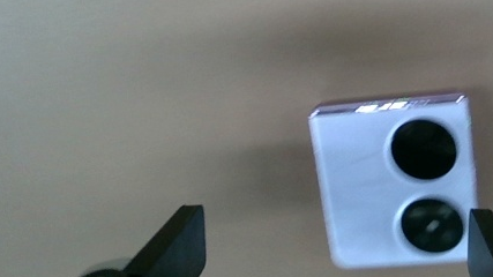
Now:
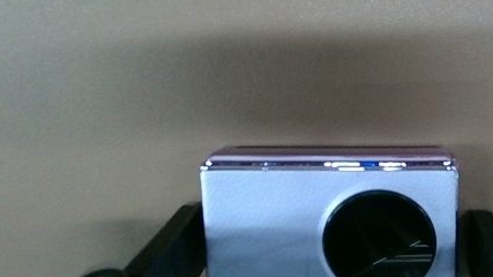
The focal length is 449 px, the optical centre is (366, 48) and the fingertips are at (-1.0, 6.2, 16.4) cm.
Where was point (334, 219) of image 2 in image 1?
[394, 138]
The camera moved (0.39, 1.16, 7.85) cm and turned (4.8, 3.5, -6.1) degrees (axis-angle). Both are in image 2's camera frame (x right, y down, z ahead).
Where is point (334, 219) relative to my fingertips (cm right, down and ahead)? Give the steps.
Match in image 1: (394, 138)
Lens distortion: small
Corrected for the turn = (394, 138) rotated by (-4.8, -3.5, 6.1) degrees = (355, 179)
Parallax in y = 179 - 219 = -40 px
Pixels from centre = 179 - 48 = 131 px
Depth = (focal length * move down - pixels from centre * move ahead) / parallax = (449 * 1.16 - 131 * 7.85) / (-40) = (520.84 - 1028.35) / (-40) = -507.51 / (-40) = 12.7 cm
Right of the camera = (x - centre x) * depth / focal length = (334 - 366) * 12.7 / 449 = -0.9 cm
Down from the camera = (y - centre y) * depth / focal length = (219 - 48) * 12.7 / 449 = 4.8 cm
From the fingertips = (right, down, depth) - fingertips = (-0.9, 4.8, 12.7) - (-1.0, 6.2, 16.4) = (0.1, -1.4, -3.7) cm
Between the fingers? maybe
